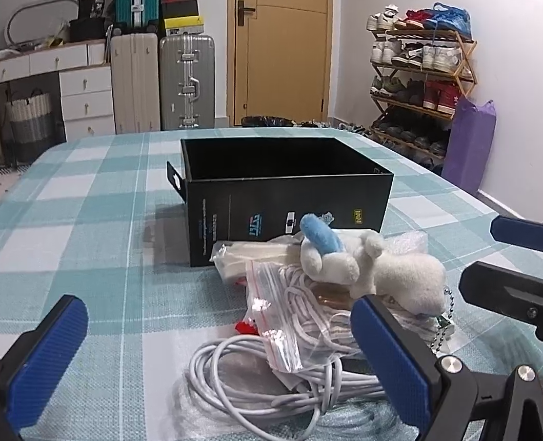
Question: Which object, the point at (x=80, y=420) or the point at (x=254, y=114), has more distance to the camera?
[a] the point at (x=80, y=420) [b] the point at (x=254, y=114)
Answer: b

Question: Is the camera more than 150 cm away from the point at (x=220, y=124)?
[a] No [b] Yes
Answer: b

Question: Check: the point at (x=131, y=223) nearer than 10 cm to camera?
[a] No [b] Yes
Answer: a

Question: I'd like the distance from the camera to the point at (x=106, y=144).
[a] 27.2 cm [b] 51.9 cm [c] 99.3 cm [d] 14.2 cm
Answer: b

Question: Straight-line distance, the point at (x=34, y=156) to the point at (x=80, y=420)?
[a] 104.4 cm [b] 211.2 cm
Answer: b

